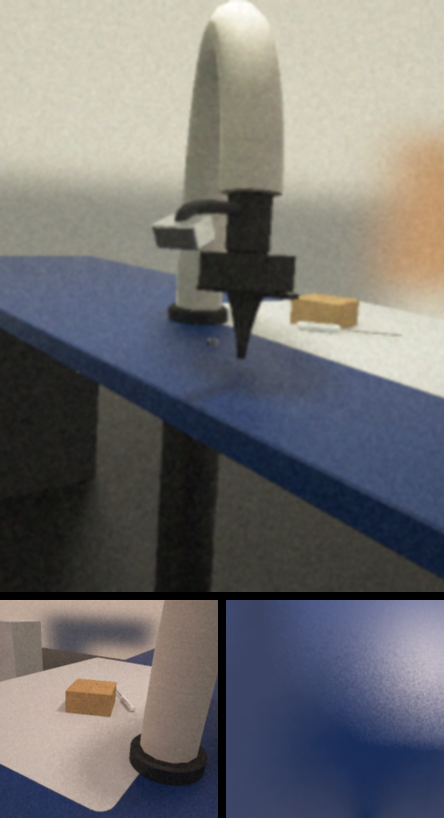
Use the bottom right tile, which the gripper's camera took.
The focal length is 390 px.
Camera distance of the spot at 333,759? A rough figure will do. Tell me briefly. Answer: Approximately 14 centimeters.
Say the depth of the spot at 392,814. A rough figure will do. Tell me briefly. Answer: Its depth is about 15 centimeters.
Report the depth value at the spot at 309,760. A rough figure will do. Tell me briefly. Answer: About 14 centimeters from the camera.
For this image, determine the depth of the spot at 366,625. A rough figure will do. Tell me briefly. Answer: It's about 13 centimeters away.
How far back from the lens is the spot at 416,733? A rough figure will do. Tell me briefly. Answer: Approximately 14 centimeters.
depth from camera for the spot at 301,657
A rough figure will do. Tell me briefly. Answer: Roughly 13 centimeters.
